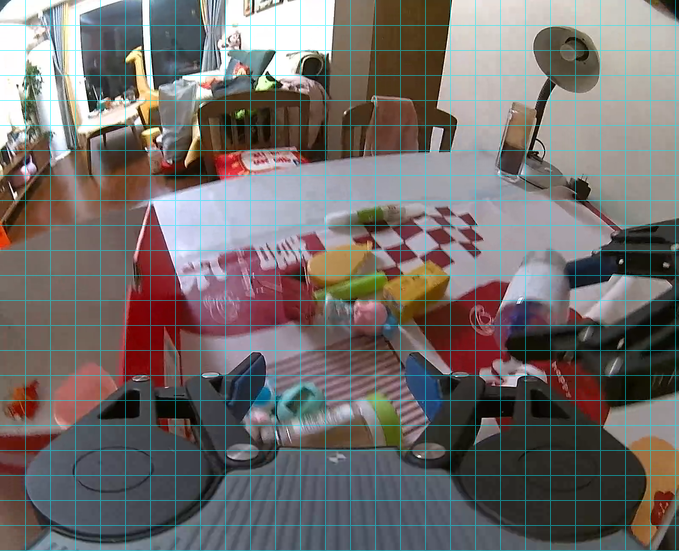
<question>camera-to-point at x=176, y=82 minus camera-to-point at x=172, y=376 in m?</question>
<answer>1.595 m.</answer>
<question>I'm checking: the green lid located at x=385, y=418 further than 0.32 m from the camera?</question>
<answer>No.</answer>
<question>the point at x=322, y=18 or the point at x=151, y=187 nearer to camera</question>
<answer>The point at x=322, y=18.</answer>
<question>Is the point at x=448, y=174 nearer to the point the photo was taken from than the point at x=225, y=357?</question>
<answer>No.</answer>
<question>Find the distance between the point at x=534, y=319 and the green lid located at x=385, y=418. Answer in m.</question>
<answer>0.108 m.</answer>
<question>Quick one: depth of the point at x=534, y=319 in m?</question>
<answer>0.135 m.</answer>
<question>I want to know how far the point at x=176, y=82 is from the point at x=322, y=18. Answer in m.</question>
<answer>1.161 m.</answer>
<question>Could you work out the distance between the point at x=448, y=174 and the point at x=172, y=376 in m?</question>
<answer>0.574 m.</answer>
